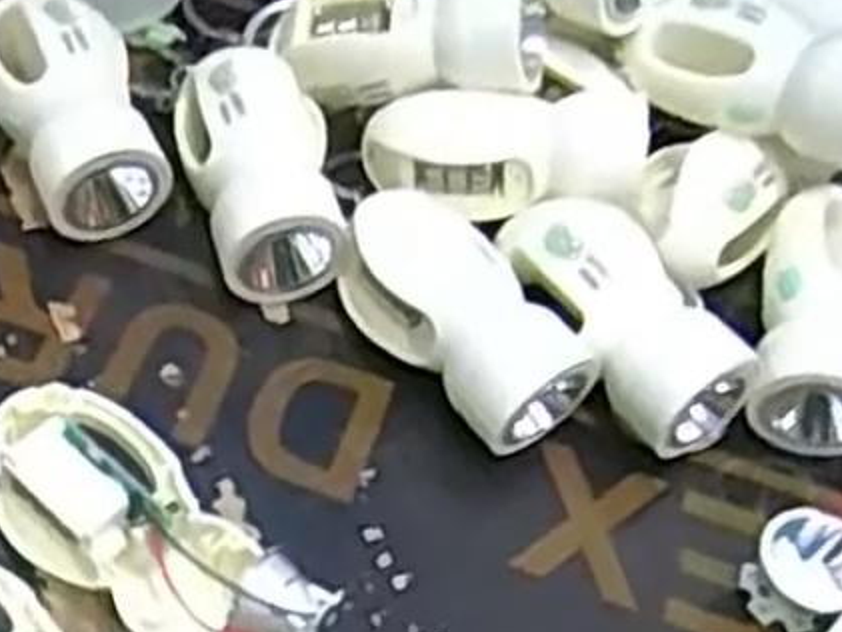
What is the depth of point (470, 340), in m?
0.33
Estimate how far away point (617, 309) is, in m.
0.33
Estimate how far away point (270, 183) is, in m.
0.34
